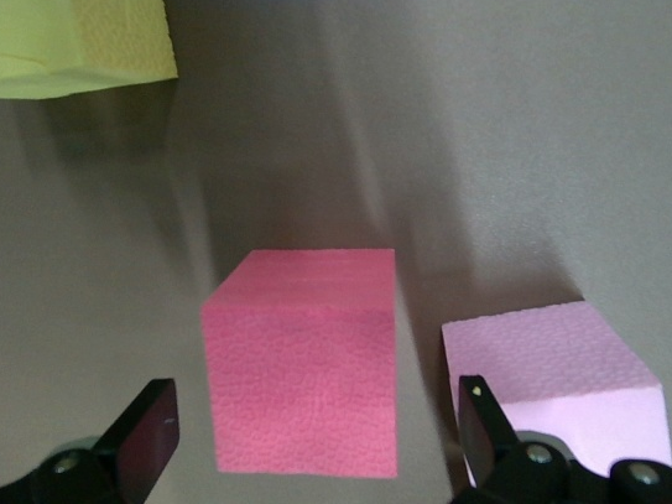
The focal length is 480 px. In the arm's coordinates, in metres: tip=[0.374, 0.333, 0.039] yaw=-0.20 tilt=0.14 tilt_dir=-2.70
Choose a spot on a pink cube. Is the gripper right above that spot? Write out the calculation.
Pink cube: at (553, 374)
Where the gripper would land: (319, 383)
Gap right in the image ≈ 0.076 m
Gap up in the image ≈ 0.009 m
Image right, in the arm's axes = (cos(yaw), sin(yaw)) = (cos(-0.20), sin(-0.20)) = (0.980, -0.199)
Image up, in the arm's axes = (-sin(yaw), cos(yaw)) = (0.199, 0.980)
Move = gap right × image right + gap up × image up = 0.076 × (0.980, -0.199) + 0.009 × (0.199, 0.980) = (0.076, -0.006) m
New position = tip + move = (0.374, 0.333) + (0.076, -0.006) = (0.450, 0.327) m
Length of the move = √(0.076² + (-0.006)²) = 0.076 m
Lined up (within 0.02 m)? 0.076 ≥ 0.02, so no
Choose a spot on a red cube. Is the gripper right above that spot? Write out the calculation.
Red cube: at (301, 360)
Where the gripper would land: (319, 383)
Gap right in the image ≈ 0.000 m
Gap up in the image ≈ 0.022 m
Image right, in the arm's axes = (cos(yaw), sin(yaw)) = (cos(-0.20), sin(-0.20)) = (0.980, -0.199)
Image up, in the arm's axes = (-sin(yaw), cos(yaw)) = (0.199, 0.980)
Move = gap right × image right + gap up × image up = 0.000 × (0.980, -0.199) + 0.022 × (0.199, 0.980) = (0.004, 0.022) m
New position = tip + move = (0.374, 0.333) + (0.004, 0.022) = (0.378, 0.355) m
Length of the move = √(0.004² + 0.022²) = 0.022 m
Lined up (within 0.02 m)? 0.022 ≥ 0.02, so no
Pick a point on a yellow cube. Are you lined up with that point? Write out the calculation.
Yellow cube: at (57, 3)
Where the gripper would land: (319, 383)
Gap right in the image ≈ -0.069 m
Gap up in the image ≈ 0.122 m
Image right, in the arm's axes = (cos(yaw), sin(yaw)) = (cos(-0.20), sin(-0.20)) = (0.980, -0.199)
Image up, in the arm's axes = (-sin(yaw), cos(yaw)) = (0.199, 0.980)
Move = gap right × image right + gap up × image up = -0.069 × (0.980, -0.199) + 0.122 × (0.199, 0.980) = (-0.043, 0.133) m
New position = tip + move = (0.374, 0.333) + (-0.043, 0.133) = (0.331, 0.466) m
Length of the move = √((-0.043)² + 0.133²) = 0.140 m
Lined up (within 0.02 m)? 0.140 ≥ 0.02, so no
